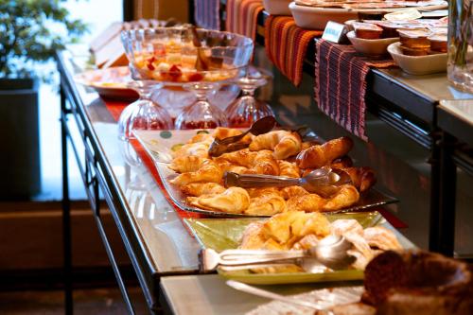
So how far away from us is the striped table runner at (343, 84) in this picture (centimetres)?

Looks like 226.4 centimetres.

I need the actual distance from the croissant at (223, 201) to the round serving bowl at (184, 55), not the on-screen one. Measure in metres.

Roughly 1.038 metres.

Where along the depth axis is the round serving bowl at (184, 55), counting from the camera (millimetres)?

Estimated at 3102 millimetres.

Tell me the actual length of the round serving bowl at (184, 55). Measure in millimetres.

282 millimetres end to end.

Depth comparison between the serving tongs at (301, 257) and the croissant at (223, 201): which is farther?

It's the croissant.

